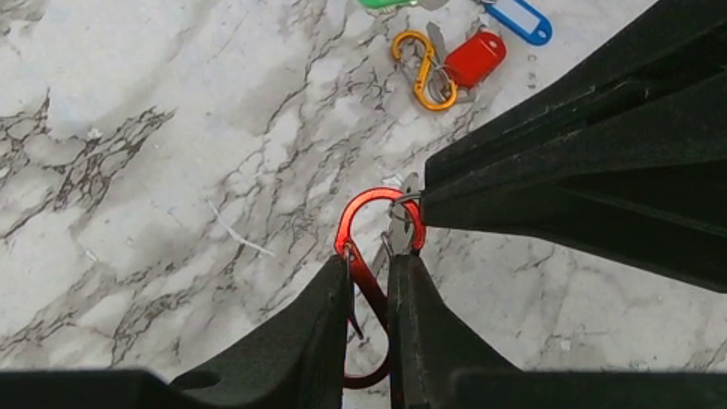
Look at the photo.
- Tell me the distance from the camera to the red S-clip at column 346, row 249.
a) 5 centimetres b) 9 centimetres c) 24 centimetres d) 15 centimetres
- d
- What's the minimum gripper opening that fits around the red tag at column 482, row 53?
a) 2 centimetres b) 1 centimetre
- a
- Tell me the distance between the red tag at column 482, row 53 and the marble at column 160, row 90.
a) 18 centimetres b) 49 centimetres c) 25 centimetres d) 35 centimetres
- a
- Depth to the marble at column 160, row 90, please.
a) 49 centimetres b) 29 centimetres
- b
